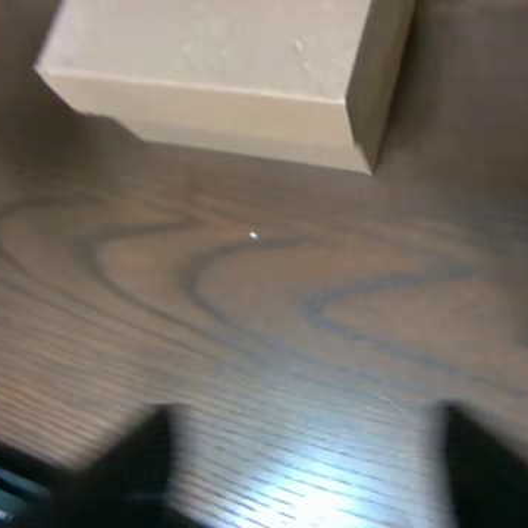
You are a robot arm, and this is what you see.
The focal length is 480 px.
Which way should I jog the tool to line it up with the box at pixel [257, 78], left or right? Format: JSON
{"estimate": "left"}
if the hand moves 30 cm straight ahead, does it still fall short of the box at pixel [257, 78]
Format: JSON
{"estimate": false}
